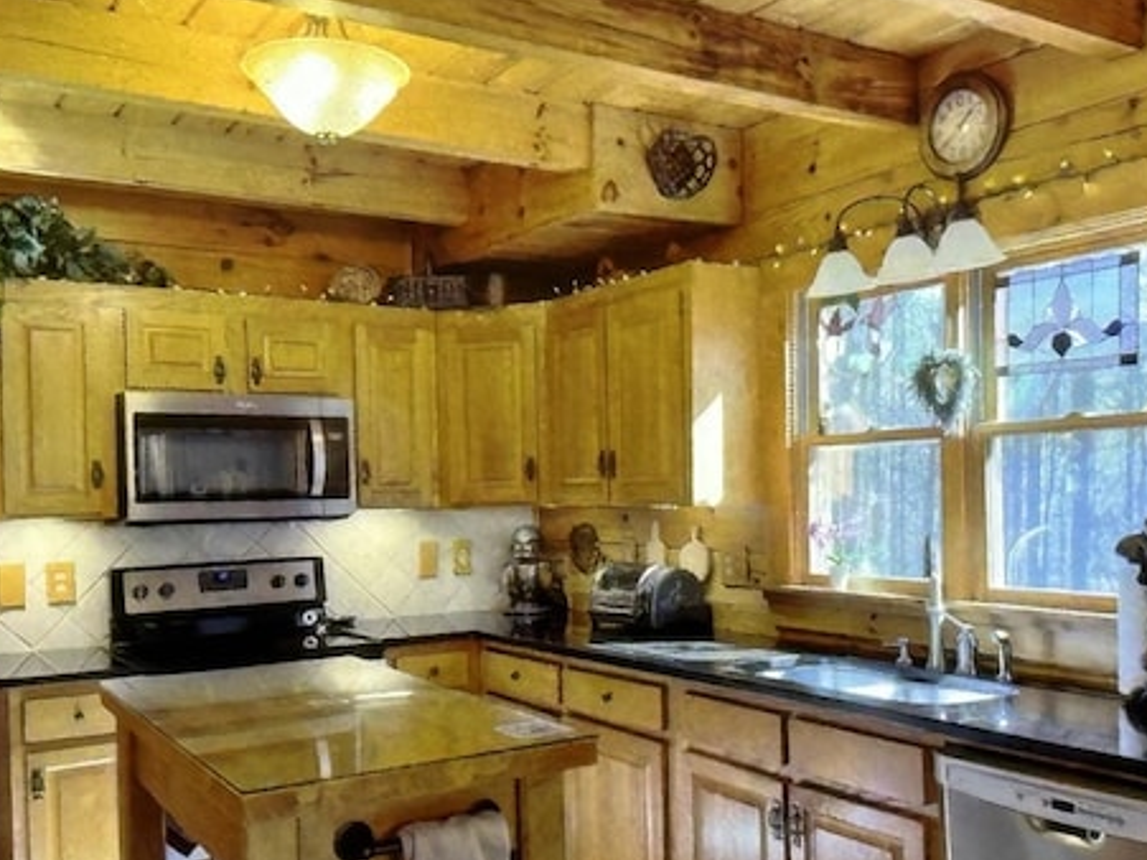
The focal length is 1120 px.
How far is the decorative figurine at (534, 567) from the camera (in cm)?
446.9
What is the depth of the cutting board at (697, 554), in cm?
386.7
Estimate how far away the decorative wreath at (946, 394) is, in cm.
299.4
